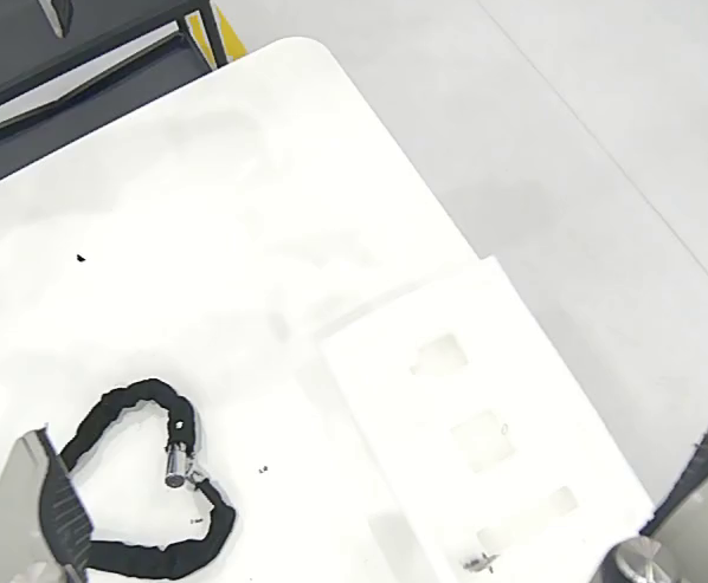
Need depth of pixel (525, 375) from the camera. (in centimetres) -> 53.6 cm.
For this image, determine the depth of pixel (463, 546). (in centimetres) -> 47.0 cm.
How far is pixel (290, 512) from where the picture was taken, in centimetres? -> 51.9 cm.
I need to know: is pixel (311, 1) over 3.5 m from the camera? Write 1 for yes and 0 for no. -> 0
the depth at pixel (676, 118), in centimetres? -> 152.0 cm.
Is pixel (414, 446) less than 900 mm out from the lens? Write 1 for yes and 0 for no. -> 1
